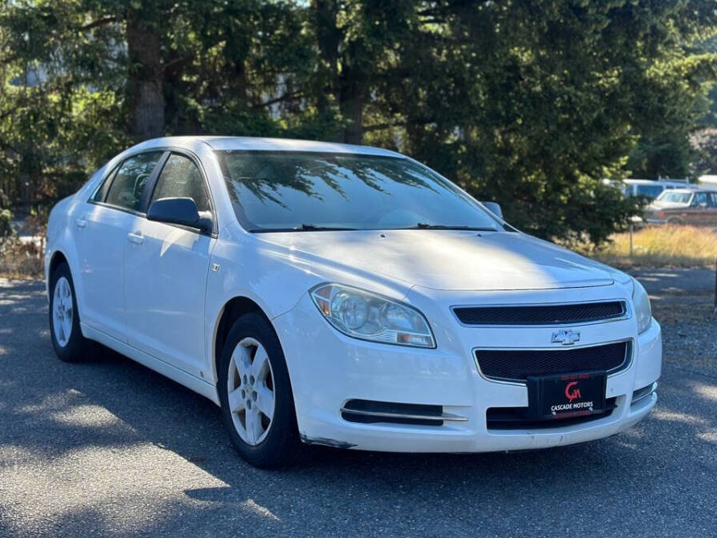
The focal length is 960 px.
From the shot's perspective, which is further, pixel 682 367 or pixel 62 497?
pixel 682 367

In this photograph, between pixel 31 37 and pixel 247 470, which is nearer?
pixel 247 470

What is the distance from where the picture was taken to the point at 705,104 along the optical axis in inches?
1341

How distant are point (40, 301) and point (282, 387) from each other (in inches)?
271

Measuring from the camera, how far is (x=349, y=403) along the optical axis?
421 centimetres

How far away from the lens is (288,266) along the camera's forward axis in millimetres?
4576

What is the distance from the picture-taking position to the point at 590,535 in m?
3.92

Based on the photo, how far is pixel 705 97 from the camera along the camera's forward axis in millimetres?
19610

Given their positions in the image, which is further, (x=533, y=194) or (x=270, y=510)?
(x=533, y=194)

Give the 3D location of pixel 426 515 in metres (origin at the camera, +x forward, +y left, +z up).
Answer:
(4.08, -0.29, -1.05)

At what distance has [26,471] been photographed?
4529 millimetres

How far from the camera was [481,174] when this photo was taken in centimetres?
1582

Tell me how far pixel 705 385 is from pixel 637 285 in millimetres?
2243

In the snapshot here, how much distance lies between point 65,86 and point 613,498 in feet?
39.7

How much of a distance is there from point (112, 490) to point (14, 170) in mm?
12052

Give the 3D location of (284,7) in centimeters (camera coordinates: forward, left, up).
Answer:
(1433, 111, 391)

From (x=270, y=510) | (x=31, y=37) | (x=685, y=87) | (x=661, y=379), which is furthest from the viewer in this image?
(x=685, y=87)

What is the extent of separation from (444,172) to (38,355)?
9.93m

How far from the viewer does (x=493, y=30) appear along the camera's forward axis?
48.8 feet

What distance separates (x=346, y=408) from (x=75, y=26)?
1060 cm

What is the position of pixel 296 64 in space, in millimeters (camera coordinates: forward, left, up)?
(14222, 925, 3032)

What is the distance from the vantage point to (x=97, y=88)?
14080mm

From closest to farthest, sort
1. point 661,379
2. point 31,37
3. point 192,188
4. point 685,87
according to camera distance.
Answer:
1. point 192,188
2. point 661,379
3. point 31,37
4. point 685,87
